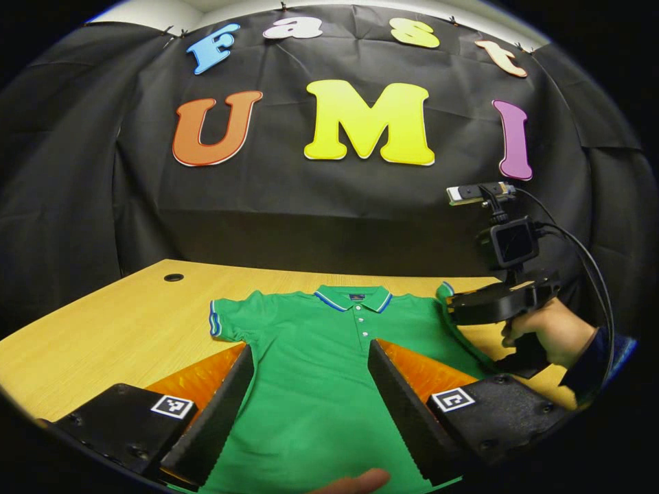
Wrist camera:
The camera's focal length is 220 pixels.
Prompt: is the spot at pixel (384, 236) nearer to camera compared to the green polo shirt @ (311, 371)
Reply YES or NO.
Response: NO.

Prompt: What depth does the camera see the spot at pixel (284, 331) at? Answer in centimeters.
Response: I'd say 30.8 cm.

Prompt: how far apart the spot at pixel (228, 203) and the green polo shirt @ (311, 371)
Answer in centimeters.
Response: About 49.9 cm, straight-line.

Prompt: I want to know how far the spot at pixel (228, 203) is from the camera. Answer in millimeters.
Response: The depth is 533 mm.

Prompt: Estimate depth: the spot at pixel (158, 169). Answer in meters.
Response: Somewhere near 0.499 m.

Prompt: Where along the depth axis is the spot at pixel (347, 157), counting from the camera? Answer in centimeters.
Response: Estimated at 50.8 cm.

